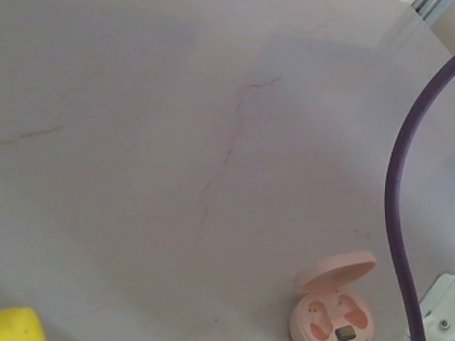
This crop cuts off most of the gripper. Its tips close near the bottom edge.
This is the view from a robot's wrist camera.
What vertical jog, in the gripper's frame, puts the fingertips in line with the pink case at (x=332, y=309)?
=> 15.6 centimetres down
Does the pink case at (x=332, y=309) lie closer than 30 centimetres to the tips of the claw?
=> yes
